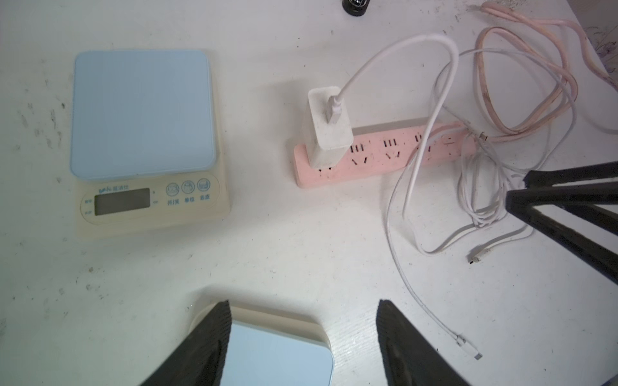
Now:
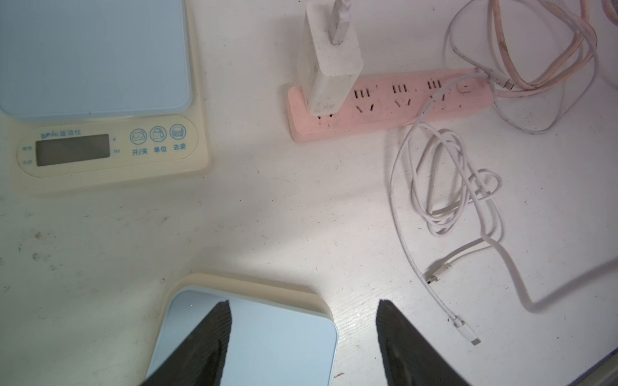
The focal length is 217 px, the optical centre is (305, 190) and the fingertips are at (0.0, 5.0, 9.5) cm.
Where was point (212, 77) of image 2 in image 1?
[231, 134]
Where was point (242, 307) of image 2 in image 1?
[251, 334]
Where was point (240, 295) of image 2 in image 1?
[250, 324]
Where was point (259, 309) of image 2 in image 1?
[265, 337]
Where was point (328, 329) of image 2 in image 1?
[325, 356]
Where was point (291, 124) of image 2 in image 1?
[296, 173]
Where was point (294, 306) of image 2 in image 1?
[295, 335]
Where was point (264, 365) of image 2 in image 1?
out of view
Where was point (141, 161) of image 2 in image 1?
[174, 209]
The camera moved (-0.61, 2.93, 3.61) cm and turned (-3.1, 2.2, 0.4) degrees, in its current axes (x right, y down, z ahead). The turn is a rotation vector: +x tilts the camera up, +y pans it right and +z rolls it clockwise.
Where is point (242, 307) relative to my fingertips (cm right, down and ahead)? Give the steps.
In image 1: (251, 334)
Lens distortion: small, but non-square pixels can throw off triangulation
Depth ≈ 15.6 cm
Right of the camera ≈ -4.5 cm
Down from the camera ≈ 7.9 cm
From the fingertips = (right, down, depth) − fingertips = (-4.5, 7.9, 15.6) − (0.0, 5.0, 9.5) = (-4.5, 2.9, 6.1) cm
Is that point where the fingertips would close? no
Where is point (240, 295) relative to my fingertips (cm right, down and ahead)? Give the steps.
In image 1: (250, 324)
Lens distortion: small, but non-square pixels can throw off triangulation
Depth ≈ 16.1 cm
Right of the camera ≈ -4.8 cm
Down from the camera ≈ 7.3 cm
From the fingertips = (right, down, depth) − fingertips = (-4.8, 7.3, 16.1) − (0.0, 5.0, 9.5) = (-4.8, 2.3, 6.6) cm
Is that point where the fingertips would close? no
